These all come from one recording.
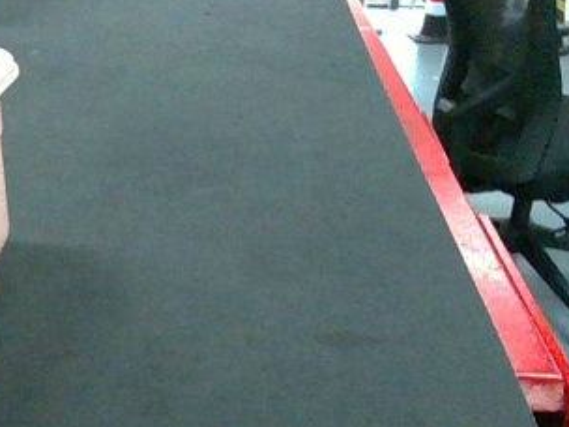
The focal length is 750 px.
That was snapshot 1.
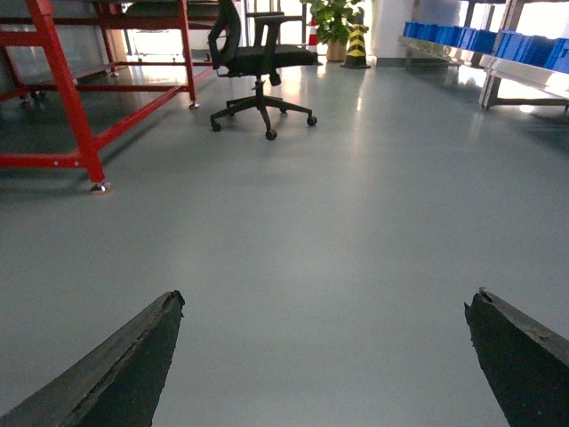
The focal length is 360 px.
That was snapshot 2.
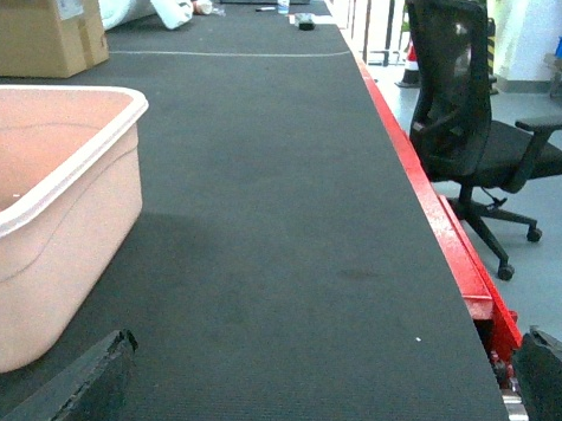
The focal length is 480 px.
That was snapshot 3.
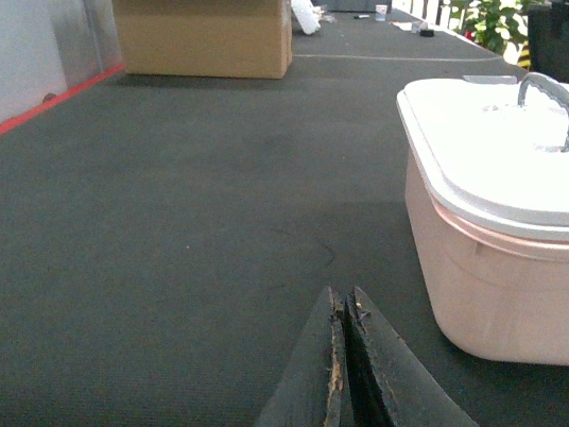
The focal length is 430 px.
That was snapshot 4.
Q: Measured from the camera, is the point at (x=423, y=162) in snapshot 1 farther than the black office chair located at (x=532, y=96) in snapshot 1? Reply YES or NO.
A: NO
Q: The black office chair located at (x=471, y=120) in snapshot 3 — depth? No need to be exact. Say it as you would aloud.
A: one thousand six hundred thirty-nine millimetres
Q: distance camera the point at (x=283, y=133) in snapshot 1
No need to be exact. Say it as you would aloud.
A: eight hundred twenty-one millimetres
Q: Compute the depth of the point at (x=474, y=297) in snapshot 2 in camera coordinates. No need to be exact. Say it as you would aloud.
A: ninety-seven millimetres
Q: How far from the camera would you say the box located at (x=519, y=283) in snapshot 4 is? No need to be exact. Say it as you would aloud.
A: two hundred eighty-two millimetres
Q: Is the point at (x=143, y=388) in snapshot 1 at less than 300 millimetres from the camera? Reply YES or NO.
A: NO
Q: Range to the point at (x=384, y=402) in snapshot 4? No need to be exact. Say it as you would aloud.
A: sixty-four millimetres
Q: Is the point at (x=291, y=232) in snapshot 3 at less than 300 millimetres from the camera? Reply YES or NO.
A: NO
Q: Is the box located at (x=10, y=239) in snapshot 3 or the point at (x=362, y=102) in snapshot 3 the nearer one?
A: the box located at (x=10, y=239) in snapshot 3
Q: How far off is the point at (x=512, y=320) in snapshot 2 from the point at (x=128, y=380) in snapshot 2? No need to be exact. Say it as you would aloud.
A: eighty-seven millimetres
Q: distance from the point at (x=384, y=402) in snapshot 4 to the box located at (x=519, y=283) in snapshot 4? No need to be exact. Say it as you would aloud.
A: two hundred sixty-two millimetres
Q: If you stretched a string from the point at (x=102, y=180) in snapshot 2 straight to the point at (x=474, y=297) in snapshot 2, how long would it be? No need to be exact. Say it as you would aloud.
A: one thousand five hundred ninety-one millimetres
